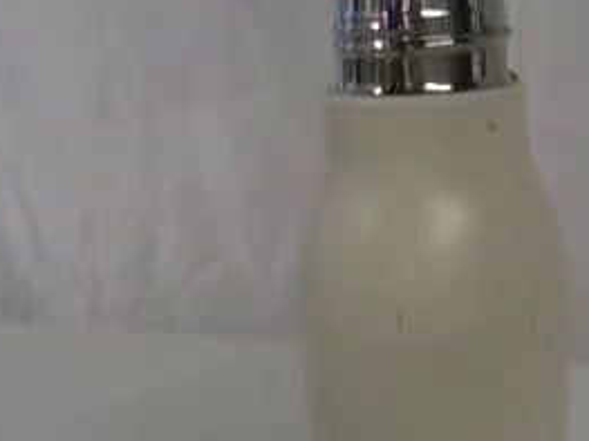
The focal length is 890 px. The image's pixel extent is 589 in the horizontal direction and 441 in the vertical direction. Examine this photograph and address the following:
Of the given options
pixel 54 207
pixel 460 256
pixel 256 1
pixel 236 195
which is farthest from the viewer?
pixel 54 207

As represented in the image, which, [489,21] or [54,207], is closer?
[489,21]

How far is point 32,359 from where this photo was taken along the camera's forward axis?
62.8 centimetres

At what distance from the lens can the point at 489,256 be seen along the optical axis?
179 millimetres

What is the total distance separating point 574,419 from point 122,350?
0.32 metres

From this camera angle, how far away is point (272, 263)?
2.185ft

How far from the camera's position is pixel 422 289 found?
0.18 m

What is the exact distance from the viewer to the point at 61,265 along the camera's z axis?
0.75 m

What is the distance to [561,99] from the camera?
548 mm

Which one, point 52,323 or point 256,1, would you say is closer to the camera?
point 256,1

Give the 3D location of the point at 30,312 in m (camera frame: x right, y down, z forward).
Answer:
(-0.221, 0.079, 0.773)

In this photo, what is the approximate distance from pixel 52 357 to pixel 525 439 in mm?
492

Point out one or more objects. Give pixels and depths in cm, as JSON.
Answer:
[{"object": "thermos", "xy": [437, 415], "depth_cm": 18.3}]

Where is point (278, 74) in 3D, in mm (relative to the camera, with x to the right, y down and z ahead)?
(-9, -99, 625)

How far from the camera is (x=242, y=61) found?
633 millimetres

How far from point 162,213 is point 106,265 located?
0.242 feet

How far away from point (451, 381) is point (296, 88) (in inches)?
18.06

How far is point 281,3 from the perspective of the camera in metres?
0.61
